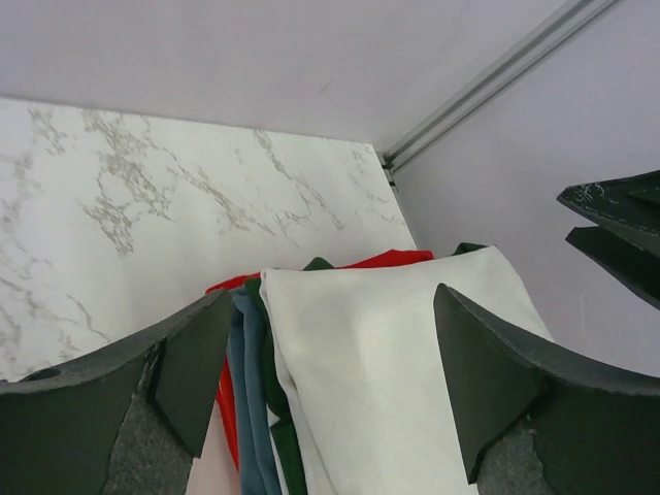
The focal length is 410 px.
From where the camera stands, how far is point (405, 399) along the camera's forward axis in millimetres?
227

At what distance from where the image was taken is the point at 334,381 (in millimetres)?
209

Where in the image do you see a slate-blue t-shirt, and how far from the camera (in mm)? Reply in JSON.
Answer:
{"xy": [248, 413], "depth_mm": 218}

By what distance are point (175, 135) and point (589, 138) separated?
0.449 metres

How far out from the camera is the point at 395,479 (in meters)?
0.203

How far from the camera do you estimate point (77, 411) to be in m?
0.061

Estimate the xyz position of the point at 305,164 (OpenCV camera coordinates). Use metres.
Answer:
(-0.036, -0.102, 0.485)

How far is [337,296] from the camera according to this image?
0.768 ft

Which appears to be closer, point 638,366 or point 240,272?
point 240,272

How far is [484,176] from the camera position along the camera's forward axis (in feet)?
1.812

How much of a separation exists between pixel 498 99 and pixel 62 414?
1.890ft

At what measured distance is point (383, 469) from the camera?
20.2cm

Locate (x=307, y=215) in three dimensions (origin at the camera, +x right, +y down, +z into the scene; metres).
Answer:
(-0.031, -0.038, 0.451)

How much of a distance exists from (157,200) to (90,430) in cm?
31.3

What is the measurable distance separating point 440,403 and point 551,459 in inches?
7.07

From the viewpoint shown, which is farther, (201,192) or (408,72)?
(408,72)

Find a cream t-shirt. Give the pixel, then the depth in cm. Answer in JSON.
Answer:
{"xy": [371, 382], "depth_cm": 22.0}

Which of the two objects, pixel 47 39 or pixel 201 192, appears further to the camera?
pixel 201 192

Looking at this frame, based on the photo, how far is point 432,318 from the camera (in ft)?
0.867

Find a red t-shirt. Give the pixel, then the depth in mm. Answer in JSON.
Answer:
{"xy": [392, 258], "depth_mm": 374}
